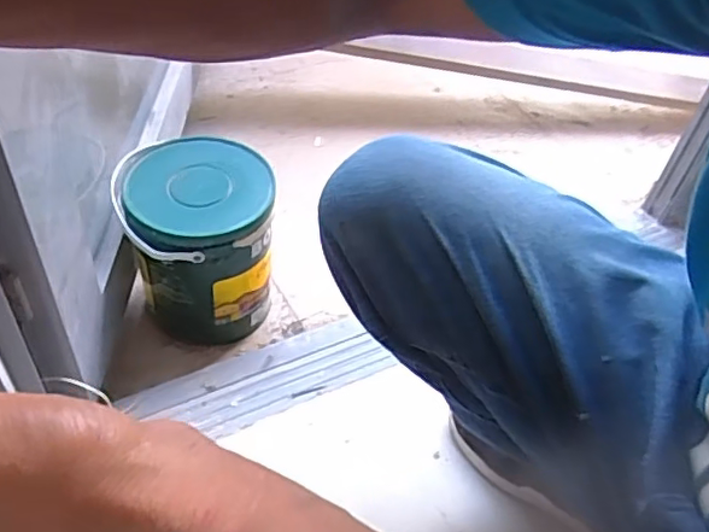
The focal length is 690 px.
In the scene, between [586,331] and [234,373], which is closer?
[586,331]

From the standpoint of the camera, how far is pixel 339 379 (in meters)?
0.780

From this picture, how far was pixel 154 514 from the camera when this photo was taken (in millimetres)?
183

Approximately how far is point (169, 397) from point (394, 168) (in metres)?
0.431

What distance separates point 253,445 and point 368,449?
122 mm

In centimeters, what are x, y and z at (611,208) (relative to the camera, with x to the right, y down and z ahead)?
(42.2, -9.5, 113.9)

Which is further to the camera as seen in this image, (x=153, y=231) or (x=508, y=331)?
(x=153, y=231)

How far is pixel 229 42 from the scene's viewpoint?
0.966ft

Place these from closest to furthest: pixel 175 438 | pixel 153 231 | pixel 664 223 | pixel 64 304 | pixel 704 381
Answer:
1. pixel 175 438
2. pixel 704 381
3. pixel 64 304
4. pixel 153 231
5. pixel 664 223

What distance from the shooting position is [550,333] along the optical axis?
457 mm

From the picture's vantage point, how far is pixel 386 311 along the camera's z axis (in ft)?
1.619

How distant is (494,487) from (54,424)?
59.2cm

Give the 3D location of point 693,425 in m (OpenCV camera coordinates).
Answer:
(0.211, 0.099, 0.432)

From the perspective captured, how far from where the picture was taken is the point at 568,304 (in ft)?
1.502

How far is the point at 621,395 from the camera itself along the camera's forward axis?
17.49 inches

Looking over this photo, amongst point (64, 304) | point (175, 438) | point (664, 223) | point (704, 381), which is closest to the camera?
point (175, 438)

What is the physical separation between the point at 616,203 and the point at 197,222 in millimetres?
719

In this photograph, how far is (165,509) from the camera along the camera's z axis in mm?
185

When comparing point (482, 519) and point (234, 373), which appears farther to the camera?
point (234, 373)

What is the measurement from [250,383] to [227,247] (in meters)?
0.157

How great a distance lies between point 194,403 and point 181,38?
54.8 centimetres

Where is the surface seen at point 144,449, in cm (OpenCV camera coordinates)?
(-6.1, 5.3, 19.6)

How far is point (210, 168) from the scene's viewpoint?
798 millimetres
